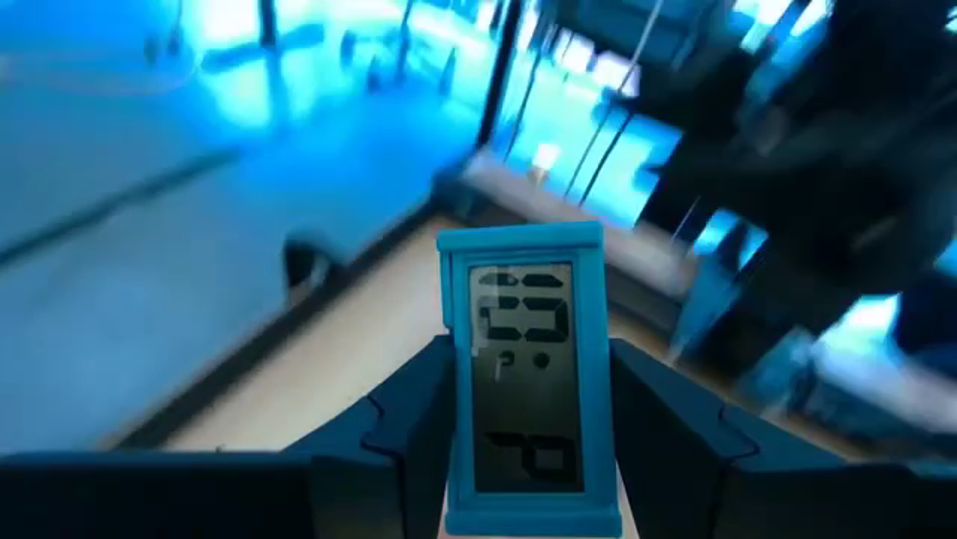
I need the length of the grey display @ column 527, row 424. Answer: 1.7 inches
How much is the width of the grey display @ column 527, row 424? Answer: 0.8 inches
